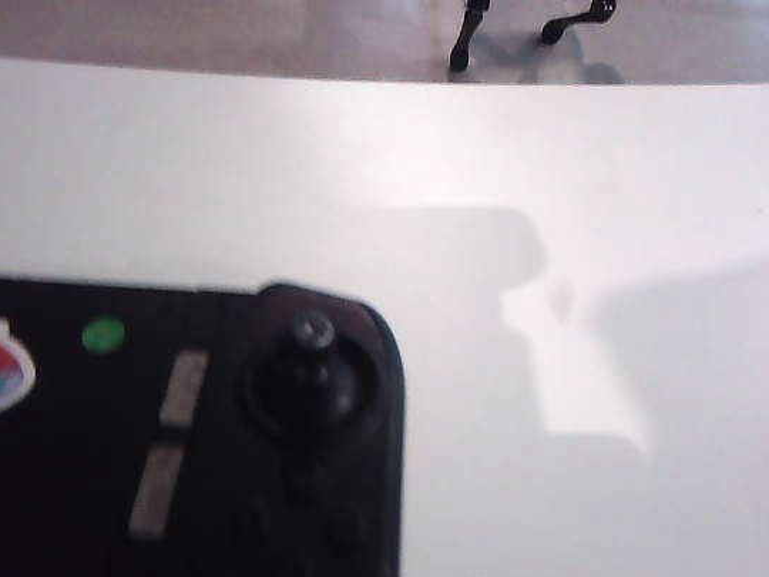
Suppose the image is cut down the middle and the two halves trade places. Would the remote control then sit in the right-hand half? yes
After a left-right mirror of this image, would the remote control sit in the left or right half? right
